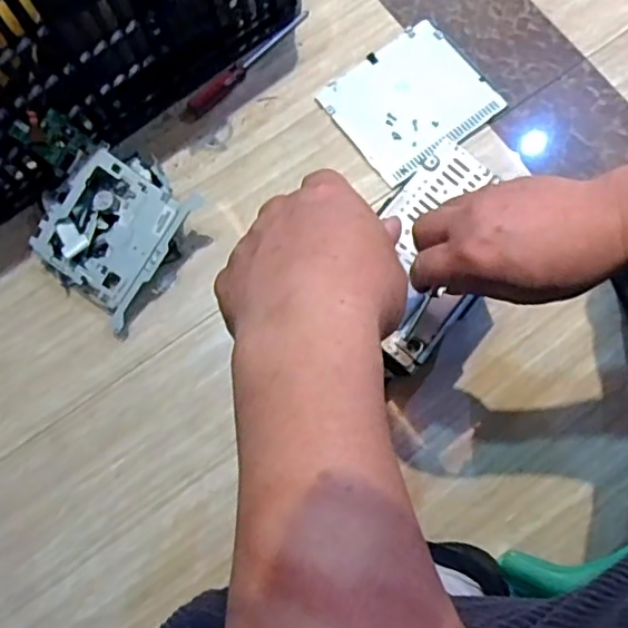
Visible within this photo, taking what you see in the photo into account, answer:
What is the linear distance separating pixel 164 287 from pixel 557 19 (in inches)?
23.31

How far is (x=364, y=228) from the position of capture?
0.27 metres

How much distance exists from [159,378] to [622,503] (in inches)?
20.26

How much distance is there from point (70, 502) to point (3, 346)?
0.20 m

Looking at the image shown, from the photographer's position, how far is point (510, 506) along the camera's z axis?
65.3cm

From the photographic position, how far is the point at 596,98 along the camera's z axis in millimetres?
754

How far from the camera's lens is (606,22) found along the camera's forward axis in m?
0.77

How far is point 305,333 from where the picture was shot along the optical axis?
0.729ft

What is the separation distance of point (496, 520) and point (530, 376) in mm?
157

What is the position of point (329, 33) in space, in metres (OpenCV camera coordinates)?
(0.019, -0.358, 0.798)

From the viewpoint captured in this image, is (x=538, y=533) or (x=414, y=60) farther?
(x=414, y=60)

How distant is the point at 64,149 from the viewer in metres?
0.69

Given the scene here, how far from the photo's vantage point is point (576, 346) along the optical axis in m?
0.68

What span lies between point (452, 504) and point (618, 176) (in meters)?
0.42

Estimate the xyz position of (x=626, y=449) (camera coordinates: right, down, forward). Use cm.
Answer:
(33.0, 14.3, 65.9)

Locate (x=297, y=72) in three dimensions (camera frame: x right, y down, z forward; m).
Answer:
(-0.020, -0.305, 0.788)

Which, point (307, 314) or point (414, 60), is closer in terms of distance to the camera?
point (307, 314)

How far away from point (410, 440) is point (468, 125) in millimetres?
383

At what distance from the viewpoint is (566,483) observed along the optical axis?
65.1 centimetres

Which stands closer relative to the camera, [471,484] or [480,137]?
[471,484]

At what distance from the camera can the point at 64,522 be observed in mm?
686

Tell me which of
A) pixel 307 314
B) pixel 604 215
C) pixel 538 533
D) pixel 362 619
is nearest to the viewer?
pixel 362 619

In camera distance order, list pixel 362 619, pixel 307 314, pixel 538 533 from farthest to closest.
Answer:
pixel 538 533
pixel 307 314
pixel 362 619
